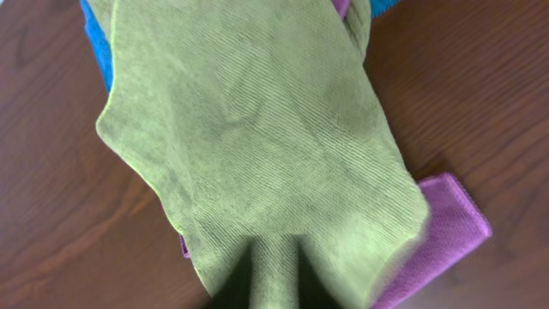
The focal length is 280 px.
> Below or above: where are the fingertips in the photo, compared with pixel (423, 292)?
In the photo, the fingertips are above pixel (423, 292).
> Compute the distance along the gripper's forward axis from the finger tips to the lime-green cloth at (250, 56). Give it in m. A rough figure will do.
The lime-green cloth at (250, 56) is 0.12 metres ahead.
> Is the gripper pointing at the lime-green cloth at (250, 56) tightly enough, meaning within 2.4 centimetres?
No
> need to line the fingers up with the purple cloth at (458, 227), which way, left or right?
Right for the purple cloth at (458, 227).
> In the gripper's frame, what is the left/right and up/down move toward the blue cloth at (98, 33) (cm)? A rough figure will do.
To center the blue cloth at (98, 33) on the tool axis, the gripper moves 18 centimetres left and 7 centimetres up.
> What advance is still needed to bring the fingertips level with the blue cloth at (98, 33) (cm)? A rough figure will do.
24 centimetres more.
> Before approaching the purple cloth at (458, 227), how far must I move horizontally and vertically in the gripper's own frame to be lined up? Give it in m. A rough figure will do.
The alignment correction needed for the purple cloth at (458, 227) in the gripper's own frame is 0.12 metres right and 0.04 metres down.
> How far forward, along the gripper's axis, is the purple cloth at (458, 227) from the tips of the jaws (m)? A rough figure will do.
I'd say 0.07 metres.
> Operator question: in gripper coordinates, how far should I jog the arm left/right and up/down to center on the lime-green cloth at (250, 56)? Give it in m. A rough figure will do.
The alignment correction needed for the lime-green cloth at (250, 56) in the end effector's frame is 0.01 metres left and 0.05 metres up.
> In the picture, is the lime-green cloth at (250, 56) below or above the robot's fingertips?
The lime-green cloth at (250, 56) appears above the robot's fingertips in the picture.
